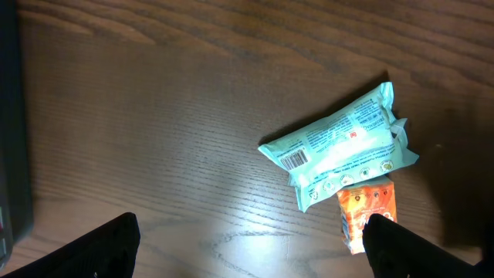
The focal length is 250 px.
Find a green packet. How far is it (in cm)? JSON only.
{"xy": [347, 149], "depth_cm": 22.9}
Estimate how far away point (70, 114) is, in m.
0.259
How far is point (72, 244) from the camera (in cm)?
7.0
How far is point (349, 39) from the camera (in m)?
0.227
